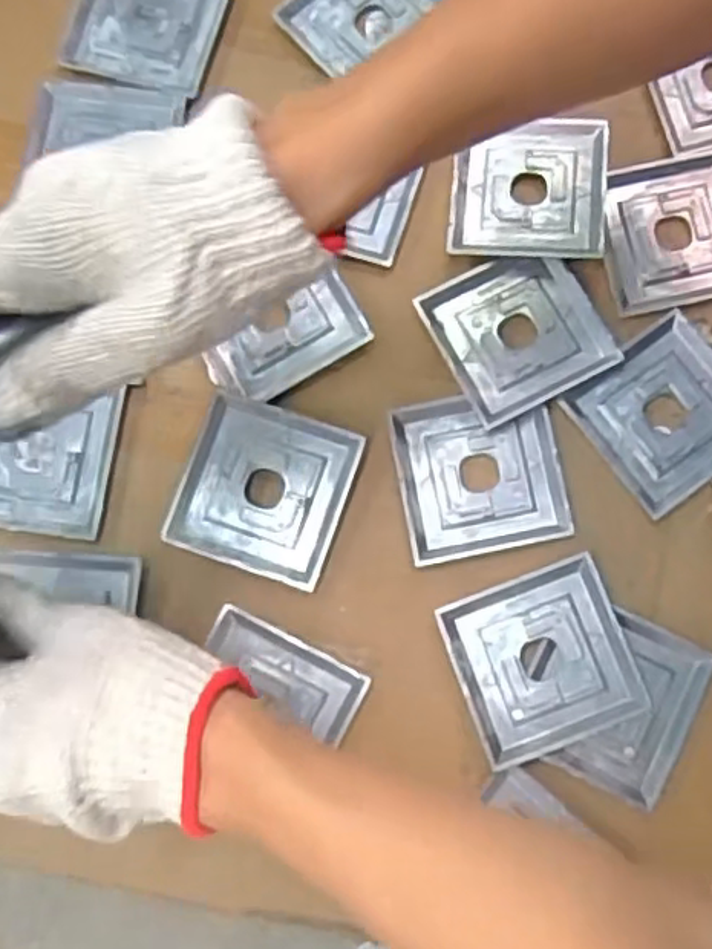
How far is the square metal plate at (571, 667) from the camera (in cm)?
46.6
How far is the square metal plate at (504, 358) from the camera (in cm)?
49.8
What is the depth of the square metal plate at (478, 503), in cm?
48.7
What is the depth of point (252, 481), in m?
0.480
